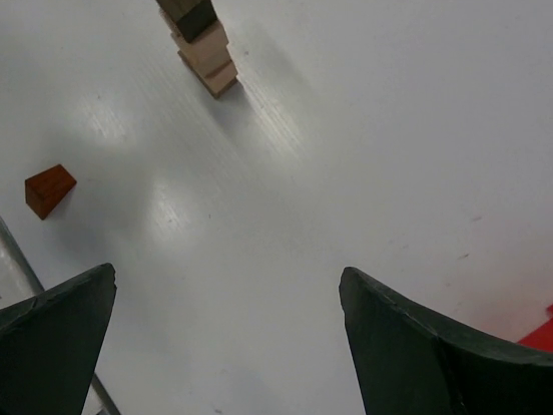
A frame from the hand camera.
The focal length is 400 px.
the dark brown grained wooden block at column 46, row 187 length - 0.05 m
